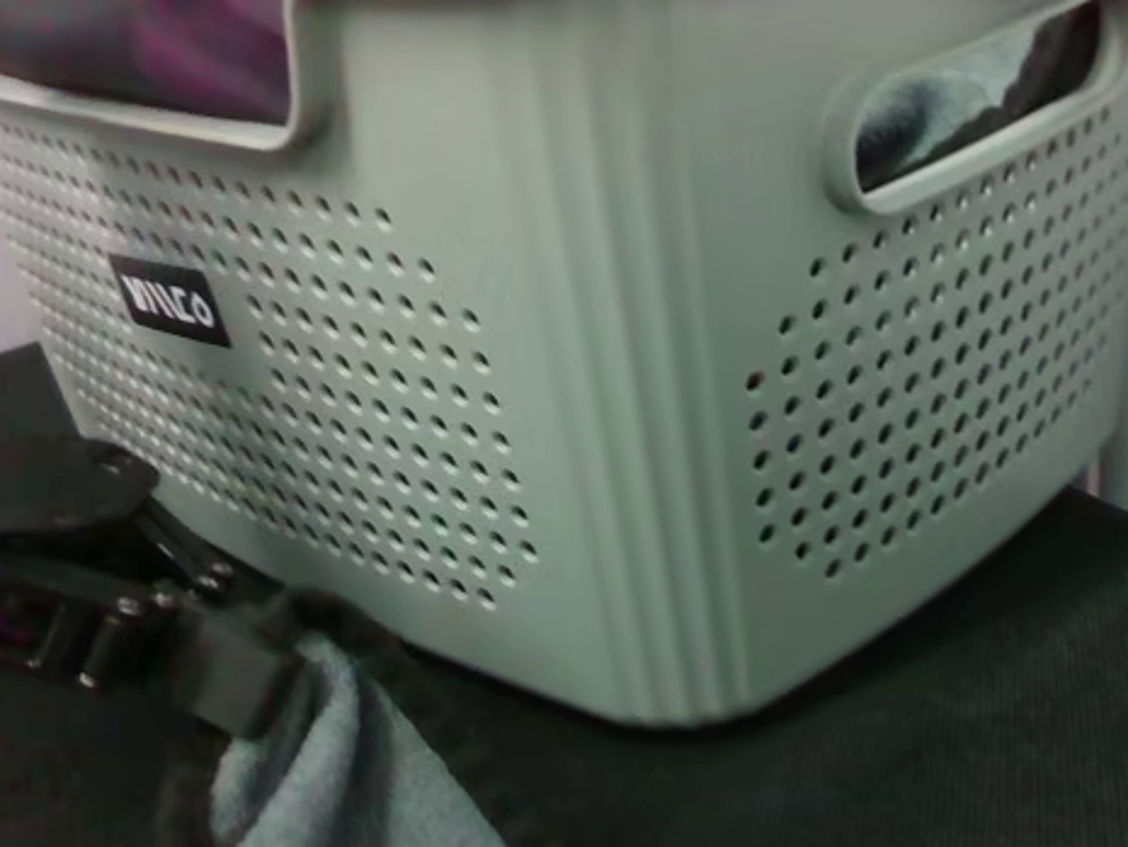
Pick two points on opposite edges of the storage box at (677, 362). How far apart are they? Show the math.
Physical size: about 35.3 cm
Opposite edges: (49, 362), (1124, 362)
Apparent size = 1124 - 49 = 1075 px
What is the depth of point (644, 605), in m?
0.34
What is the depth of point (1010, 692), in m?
0.38
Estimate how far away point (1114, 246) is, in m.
0.43
